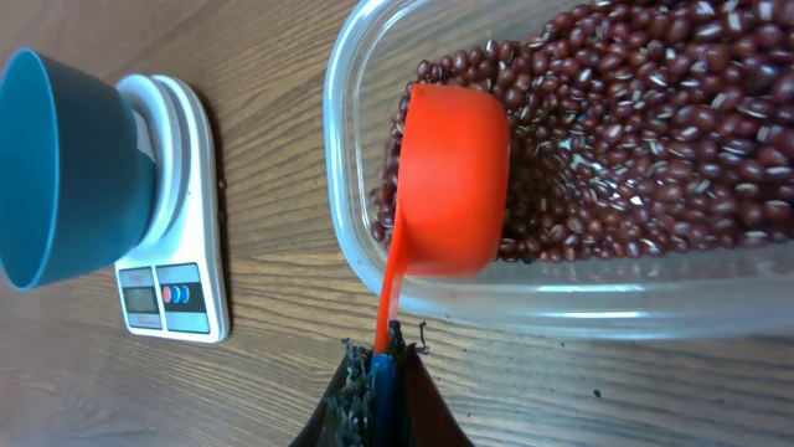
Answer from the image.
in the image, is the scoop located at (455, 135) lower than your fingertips No.
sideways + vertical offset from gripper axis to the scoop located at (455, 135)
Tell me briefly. That's 1.7 cm right and 4.6 cm up.
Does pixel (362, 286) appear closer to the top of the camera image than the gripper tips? Yes.
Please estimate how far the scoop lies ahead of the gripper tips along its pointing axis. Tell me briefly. 4.1 cm or so.
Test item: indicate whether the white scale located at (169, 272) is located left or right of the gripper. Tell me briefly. Left, I think.
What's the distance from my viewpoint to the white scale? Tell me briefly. It's 32.2 cm away.
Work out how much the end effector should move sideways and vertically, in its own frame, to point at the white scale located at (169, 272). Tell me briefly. Move the gripper 18.2 cm left and 10.0 cm down.
